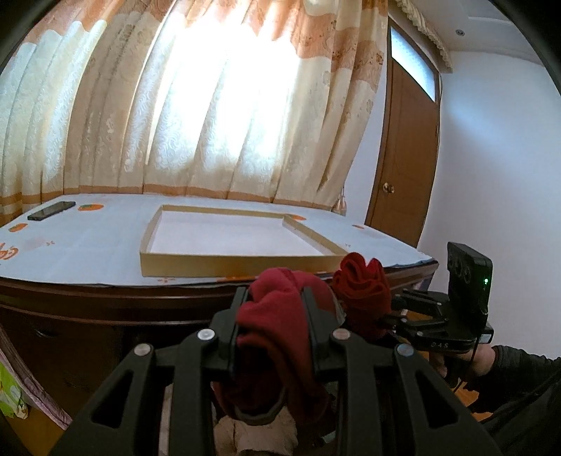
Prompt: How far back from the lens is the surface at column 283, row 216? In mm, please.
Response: 547

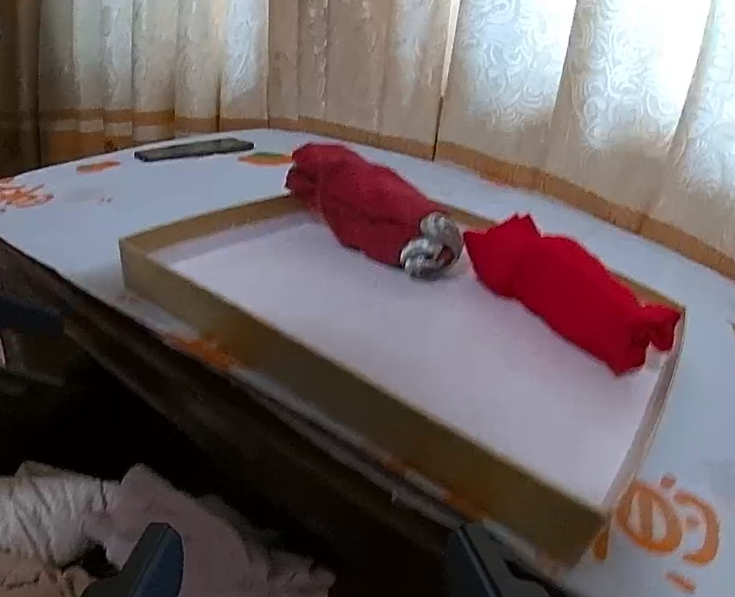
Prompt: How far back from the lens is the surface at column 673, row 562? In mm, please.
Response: 162

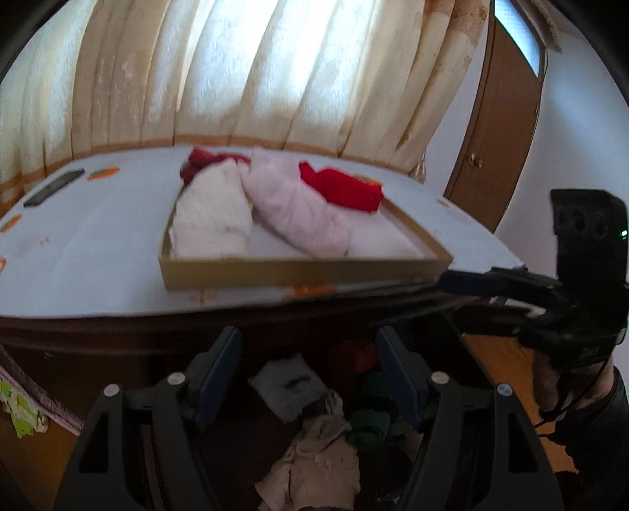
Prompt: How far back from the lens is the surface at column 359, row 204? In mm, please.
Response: 357

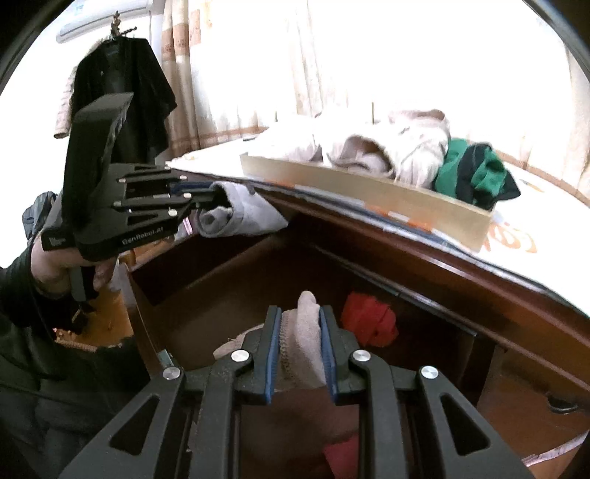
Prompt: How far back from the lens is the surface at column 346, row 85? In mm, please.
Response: 630

